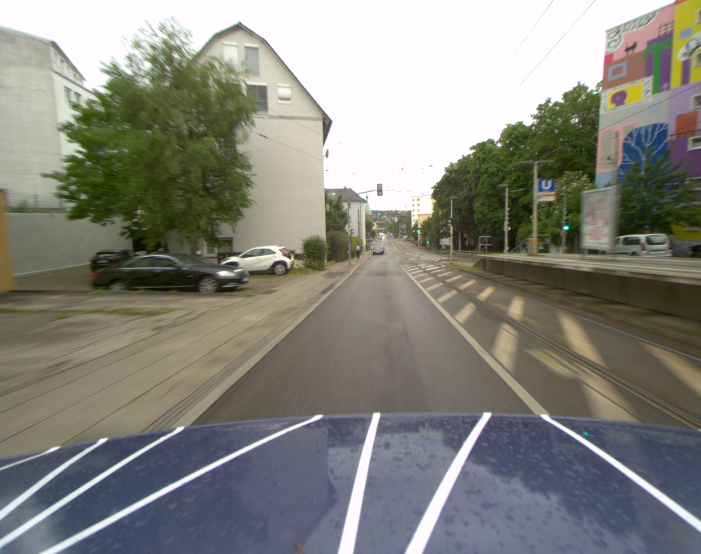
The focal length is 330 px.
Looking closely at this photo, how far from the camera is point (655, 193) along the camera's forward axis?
18830 mm

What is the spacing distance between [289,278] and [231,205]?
5.65 meters

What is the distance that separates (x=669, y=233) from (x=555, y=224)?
834 cm

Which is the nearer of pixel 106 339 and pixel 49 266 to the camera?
pixel 106 339

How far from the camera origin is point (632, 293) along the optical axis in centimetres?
643

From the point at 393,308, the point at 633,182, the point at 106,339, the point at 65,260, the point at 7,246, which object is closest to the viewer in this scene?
the point at 106,339

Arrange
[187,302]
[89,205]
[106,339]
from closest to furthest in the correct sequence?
[106,339]
[187,302]
[89,205]

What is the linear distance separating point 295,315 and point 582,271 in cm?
749

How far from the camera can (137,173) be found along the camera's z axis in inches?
593

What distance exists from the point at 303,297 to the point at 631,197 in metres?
22.6

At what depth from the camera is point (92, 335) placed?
21.7 ft

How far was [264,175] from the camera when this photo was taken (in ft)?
78.6

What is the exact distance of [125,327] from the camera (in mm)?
7147

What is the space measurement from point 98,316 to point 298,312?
4.42 m

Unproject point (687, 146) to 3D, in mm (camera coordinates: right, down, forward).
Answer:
(23133, -8882, 19901)

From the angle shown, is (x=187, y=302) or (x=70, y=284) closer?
(x=187, y=302)

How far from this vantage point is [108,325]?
736cm

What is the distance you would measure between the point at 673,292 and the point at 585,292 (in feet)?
6.27

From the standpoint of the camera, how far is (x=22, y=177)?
34.0 meters

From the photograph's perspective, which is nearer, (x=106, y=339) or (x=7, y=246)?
(x=106, y=339)

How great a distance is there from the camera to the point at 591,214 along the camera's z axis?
9.65 metres

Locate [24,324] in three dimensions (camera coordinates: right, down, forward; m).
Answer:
(-6.65, 0.94, 7.44)

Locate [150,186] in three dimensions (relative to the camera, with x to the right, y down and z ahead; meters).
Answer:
(-9.12, -4.22, 15.59)
